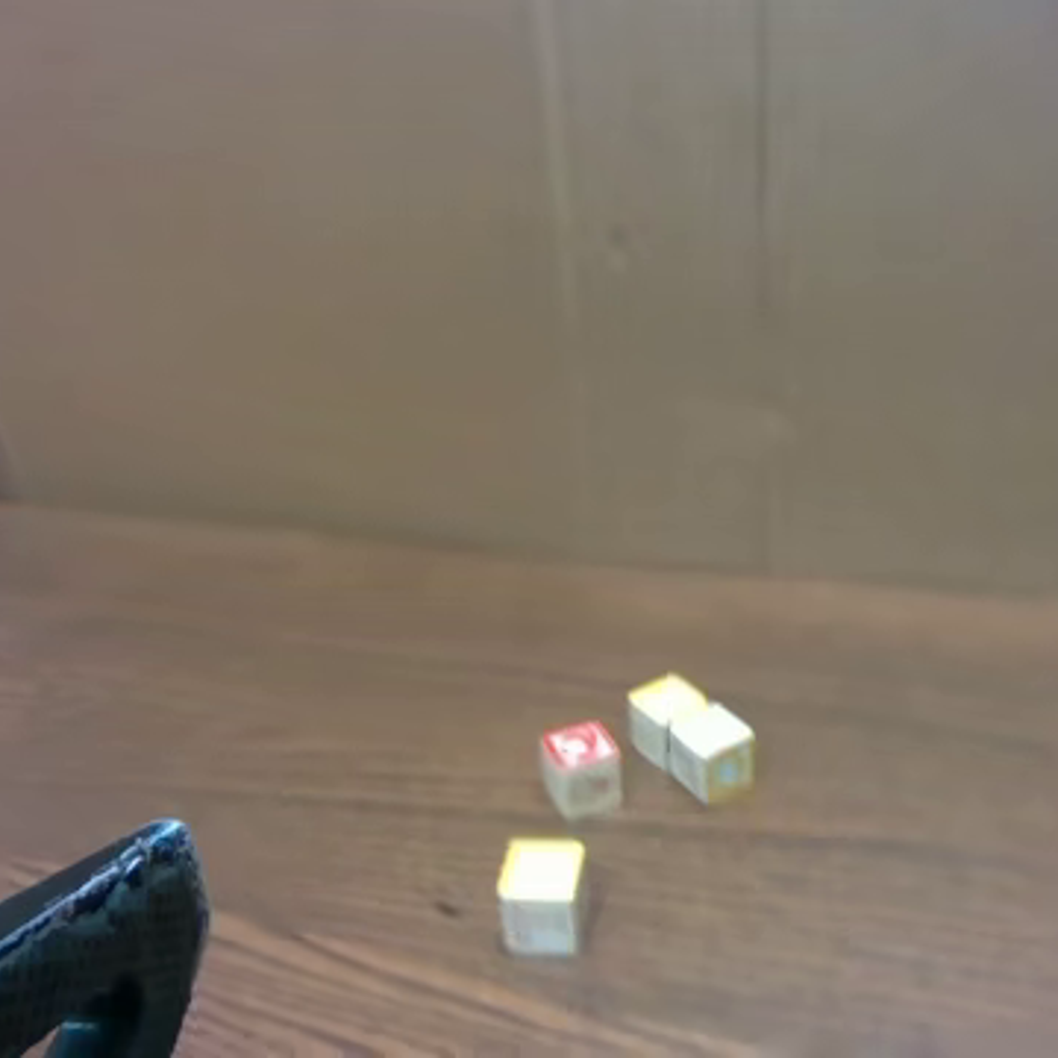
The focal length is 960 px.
The red-topped cube near (583, 768) is at a depth of 44.4 cm.
The lone yellow cube near (542, 889) is roughly 3.3 cm across.
The width of the red-topped cube near (583, 768) is 3.7 cm.
Seen from the camera, the lone yellow cube near (542, 889) lies at a depth of 36.8 cm.
